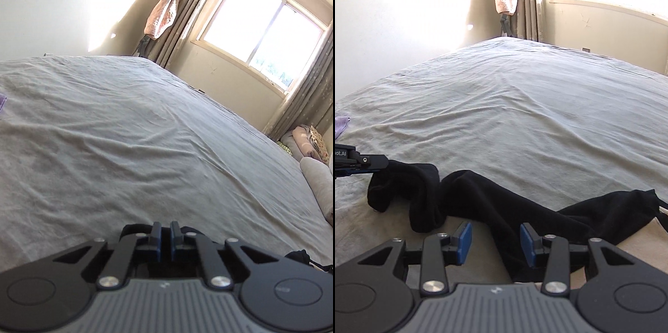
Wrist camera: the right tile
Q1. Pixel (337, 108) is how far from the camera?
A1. around 54.8 centimetres

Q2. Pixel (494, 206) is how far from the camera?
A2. around 21.4 centimetres

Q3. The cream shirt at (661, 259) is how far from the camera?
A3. around 16.5 centimetres

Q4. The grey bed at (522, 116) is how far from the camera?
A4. around 41.4 centimetres

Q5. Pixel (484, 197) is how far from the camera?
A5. around 21.6 centimetres

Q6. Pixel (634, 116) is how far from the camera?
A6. around 42.6 centimetres

